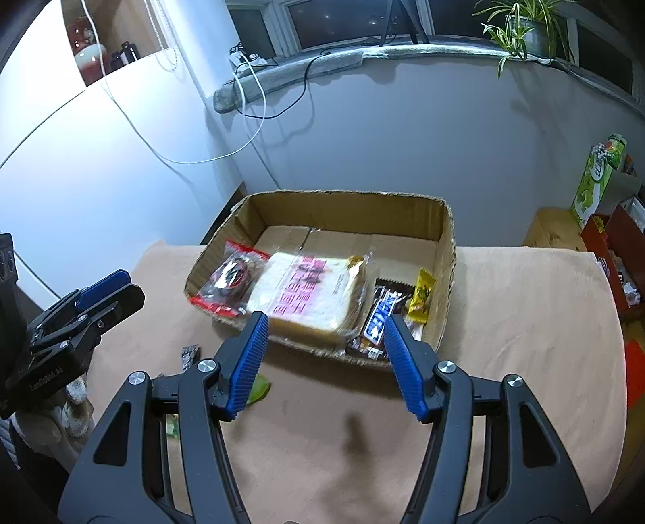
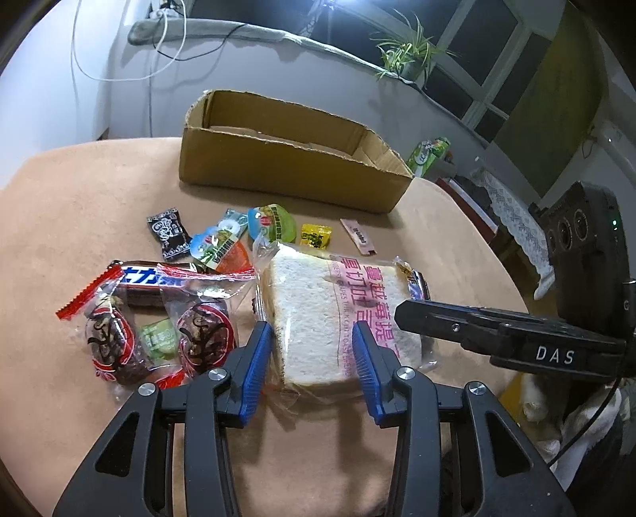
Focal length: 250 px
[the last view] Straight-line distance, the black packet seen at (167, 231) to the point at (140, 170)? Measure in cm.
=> 11.6 cm
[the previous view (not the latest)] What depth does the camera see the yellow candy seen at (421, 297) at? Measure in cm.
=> 21.3 cm
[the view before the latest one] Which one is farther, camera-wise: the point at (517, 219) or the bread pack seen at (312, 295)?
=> The point at (517, 219)
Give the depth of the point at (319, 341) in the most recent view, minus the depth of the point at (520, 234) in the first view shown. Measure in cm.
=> -52.3 cm
